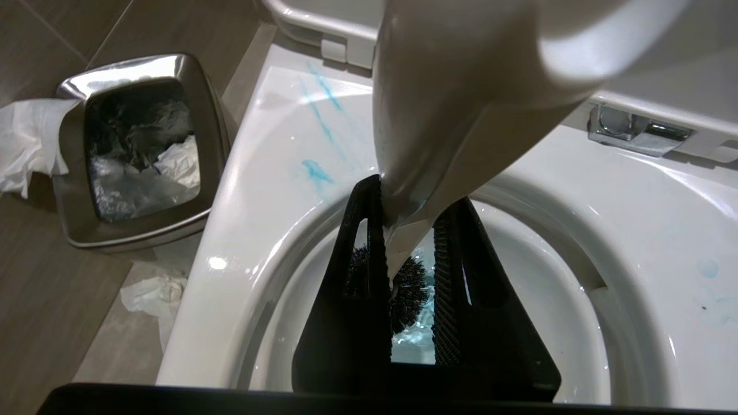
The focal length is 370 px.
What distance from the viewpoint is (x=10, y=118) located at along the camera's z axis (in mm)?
399

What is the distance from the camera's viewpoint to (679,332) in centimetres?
25.0

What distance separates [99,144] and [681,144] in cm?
58.5

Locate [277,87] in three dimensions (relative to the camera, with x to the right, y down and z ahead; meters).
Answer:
(-0.073, -0.093, 0.291)

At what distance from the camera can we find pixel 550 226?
0.305 metres

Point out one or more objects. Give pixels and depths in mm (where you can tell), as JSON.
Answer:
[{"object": "toilet brush", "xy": [411, 295]}, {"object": "toilet bowl", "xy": [242, 190], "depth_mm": 269}]

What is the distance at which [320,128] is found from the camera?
0.929 ft

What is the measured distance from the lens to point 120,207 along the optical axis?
41.7 centimetres

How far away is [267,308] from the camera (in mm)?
283

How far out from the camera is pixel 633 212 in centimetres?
27.1

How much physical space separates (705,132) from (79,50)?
0.646 m

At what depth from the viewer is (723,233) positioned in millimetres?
267

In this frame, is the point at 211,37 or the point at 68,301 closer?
the point at 68,301

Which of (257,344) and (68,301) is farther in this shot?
(68,301)

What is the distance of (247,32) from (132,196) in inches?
20.16

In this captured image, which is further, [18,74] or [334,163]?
[18,74]

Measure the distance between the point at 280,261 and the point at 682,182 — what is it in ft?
1.008

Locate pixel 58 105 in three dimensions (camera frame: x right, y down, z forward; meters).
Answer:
(-0.335, -0.108, 0.393)
